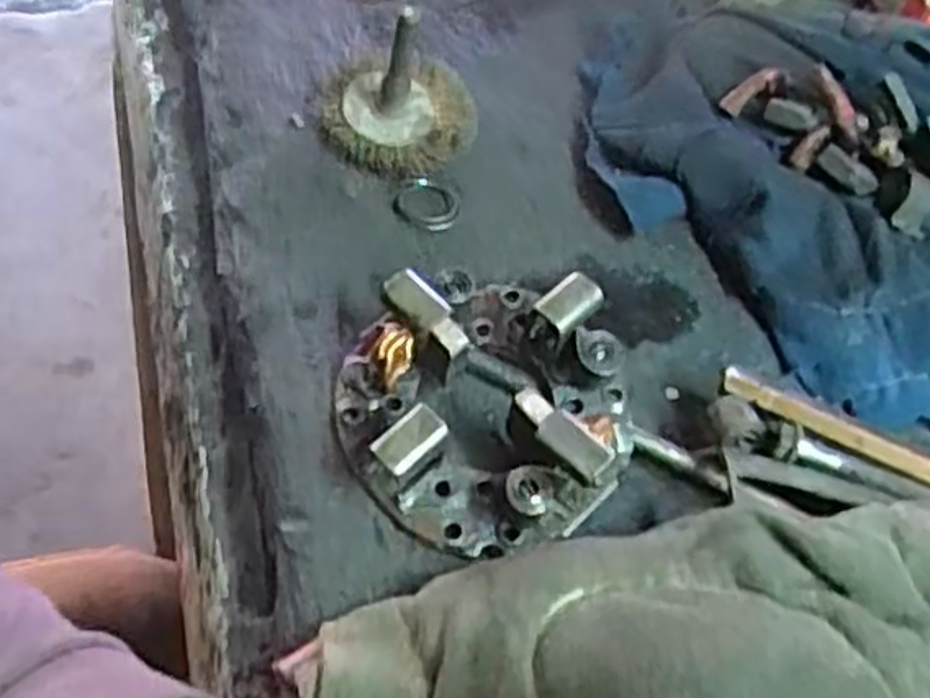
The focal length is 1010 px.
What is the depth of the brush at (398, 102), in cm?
29.7
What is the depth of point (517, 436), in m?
0.225
